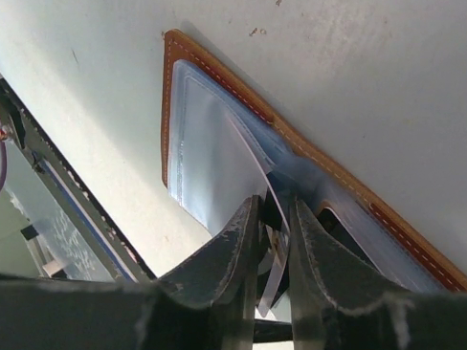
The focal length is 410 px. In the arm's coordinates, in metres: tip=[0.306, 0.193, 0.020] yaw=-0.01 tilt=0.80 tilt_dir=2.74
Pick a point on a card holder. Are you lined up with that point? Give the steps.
Card holder: pixel (233, 145)
Where the gripper would land, going straight down: (273, 204)
Offset right in the image ≈ -0.022 m
Offset up in the image ≈ 0.015 m
Image right, in the arm's axes = (cos(yaw), sin(yaw)) = (cos(-0.01), sin(-0.01)) = (1.000, -0.010)
Image up, in the arm's axes = (-sin(yaw), cos(yaw)) = (0.010, 1.000)
Move = offset right × image right + offset up × image up = -0.022 × (1.000, -0.010) + 0.015 × (0.010, 1.000) = (-0.022, 0.015) m
New position = tip + move = (0.306, 0.193) + (-0.022, 0.015) = (0.284, 0.208) m
Distance to move = √((-0.022)² + 0.015²) = 0.027 m
Lined up (within 0.02 m)? 0.027 ≥ 0.02, so no
